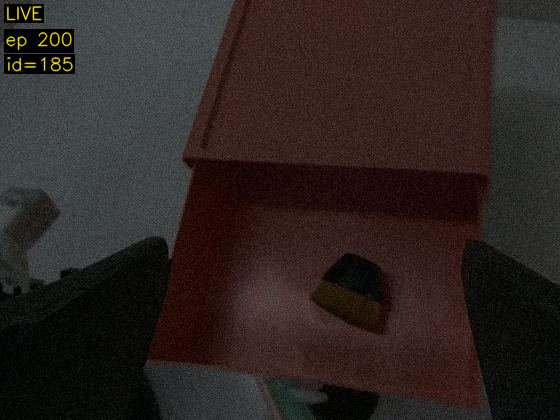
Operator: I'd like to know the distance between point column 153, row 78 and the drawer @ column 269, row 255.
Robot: 413 mm.
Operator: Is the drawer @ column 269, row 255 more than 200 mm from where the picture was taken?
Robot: Yes.
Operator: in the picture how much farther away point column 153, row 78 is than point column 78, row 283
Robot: 570 mm.
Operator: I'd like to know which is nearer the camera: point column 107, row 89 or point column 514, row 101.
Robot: Point column 514, row 101.
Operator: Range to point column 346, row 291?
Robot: 310 mm.
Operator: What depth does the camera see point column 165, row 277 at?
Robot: 153 mm.
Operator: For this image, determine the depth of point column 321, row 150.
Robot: 300 mm.
